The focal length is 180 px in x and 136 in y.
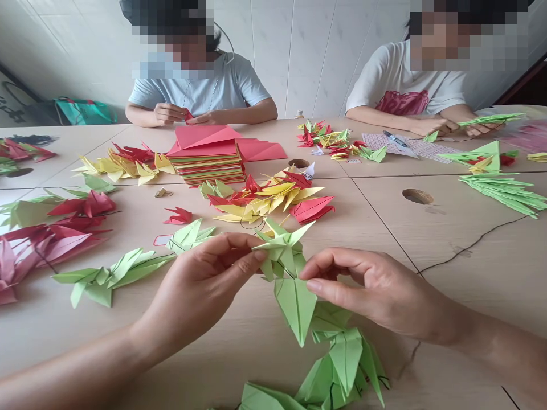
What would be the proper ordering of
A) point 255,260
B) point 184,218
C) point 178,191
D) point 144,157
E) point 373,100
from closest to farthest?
point 255,260 < point 184,218 < point 178,191 < point 144,157 < point 373,100

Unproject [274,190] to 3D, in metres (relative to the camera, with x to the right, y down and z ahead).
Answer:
(0.000, -0.035, 0.316)

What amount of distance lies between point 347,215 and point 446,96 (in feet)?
2.899

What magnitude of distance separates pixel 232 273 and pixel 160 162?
0.432m

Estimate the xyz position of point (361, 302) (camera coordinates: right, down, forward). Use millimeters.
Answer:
(61, 91, 128)

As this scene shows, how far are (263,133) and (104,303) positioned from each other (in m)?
0.663

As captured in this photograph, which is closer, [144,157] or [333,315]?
[333,315]

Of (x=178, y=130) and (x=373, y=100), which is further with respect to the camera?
(x=373, y=100)

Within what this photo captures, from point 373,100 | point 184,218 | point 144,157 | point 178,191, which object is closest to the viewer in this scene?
point 184,218

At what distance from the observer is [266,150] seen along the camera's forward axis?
0.525 metres

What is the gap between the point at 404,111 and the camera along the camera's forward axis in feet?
2.754

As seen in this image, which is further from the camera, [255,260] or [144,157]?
[144,157]

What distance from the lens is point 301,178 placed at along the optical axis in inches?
14.65

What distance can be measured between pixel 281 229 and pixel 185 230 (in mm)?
148

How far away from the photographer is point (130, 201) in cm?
35.3

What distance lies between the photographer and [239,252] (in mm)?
181

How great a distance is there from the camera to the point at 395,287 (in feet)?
0.439

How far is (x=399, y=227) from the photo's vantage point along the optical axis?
12.09 inches

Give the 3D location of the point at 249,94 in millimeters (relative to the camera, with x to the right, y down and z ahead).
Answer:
(-94, -566, 692)

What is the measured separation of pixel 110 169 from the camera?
16.28 inches

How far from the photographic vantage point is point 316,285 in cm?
15.0

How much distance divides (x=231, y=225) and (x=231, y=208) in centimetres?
3.9

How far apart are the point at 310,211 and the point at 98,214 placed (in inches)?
15.44
